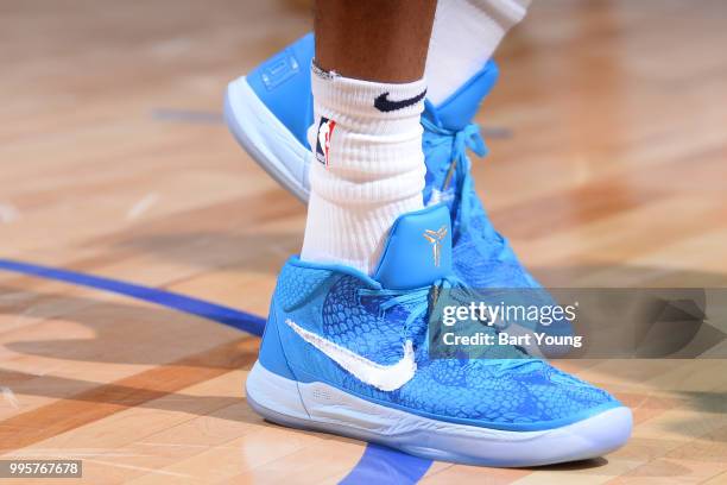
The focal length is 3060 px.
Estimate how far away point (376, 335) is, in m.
2.442
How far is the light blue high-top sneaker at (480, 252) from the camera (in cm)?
274.2
